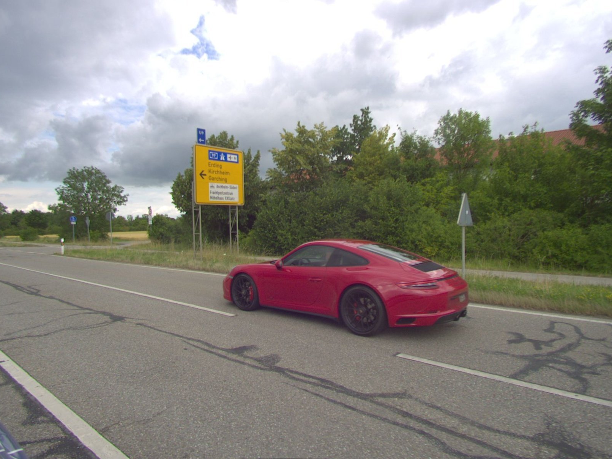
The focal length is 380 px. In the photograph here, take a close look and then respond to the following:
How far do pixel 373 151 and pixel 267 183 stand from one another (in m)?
6.69

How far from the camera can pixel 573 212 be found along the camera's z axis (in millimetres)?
16770

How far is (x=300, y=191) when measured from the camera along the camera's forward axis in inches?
899

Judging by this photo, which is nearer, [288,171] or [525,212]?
[525,212]

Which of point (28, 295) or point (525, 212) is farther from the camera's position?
point (525, 212)

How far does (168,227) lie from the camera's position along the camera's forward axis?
34.3 m

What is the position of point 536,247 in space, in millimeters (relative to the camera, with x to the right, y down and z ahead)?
(7970, 607, 13690)

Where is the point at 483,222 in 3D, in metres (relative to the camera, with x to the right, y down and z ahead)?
(7.70, -0.32, 17.07)

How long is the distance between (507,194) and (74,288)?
16338mm

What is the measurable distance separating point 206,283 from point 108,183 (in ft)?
135

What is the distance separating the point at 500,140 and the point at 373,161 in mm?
7200

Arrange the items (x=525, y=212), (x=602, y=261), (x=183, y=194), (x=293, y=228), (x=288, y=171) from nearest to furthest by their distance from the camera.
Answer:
(x=602, y=261), (x=525, y=212), (x=293, y=228), (x=288, y=171), (x=183, y=194)

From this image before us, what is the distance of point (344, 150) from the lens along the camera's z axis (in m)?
27.2

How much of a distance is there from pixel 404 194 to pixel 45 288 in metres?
13.9

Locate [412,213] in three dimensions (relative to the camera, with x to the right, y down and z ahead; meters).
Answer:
(4.74, -0.69, 17.30)

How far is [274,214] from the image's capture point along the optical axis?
2112 centimetres

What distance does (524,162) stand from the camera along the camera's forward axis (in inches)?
657

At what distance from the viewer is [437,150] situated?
21.8 metres

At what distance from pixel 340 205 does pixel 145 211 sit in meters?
21.9

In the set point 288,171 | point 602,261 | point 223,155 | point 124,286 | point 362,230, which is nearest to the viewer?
point 124,286

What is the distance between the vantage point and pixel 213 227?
29.8 m

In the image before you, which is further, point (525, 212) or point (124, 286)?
point (525, 212)

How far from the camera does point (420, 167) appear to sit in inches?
834
